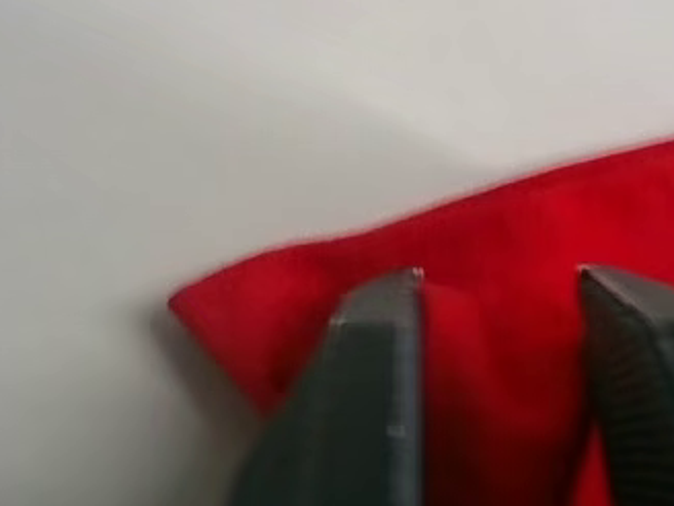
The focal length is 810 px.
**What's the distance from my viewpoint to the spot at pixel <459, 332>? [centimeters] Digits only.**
9.9

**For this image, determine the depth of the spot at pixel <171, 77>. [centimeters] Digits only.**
10.0

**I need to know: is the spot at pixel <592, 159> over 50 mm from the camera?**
yep

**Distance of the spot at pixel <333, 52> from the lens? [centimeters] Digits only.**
10.7

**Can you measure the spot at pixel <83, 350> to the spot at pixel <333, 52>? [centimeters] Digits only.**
4.9

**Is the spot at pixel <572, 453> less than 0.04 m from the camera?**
nope

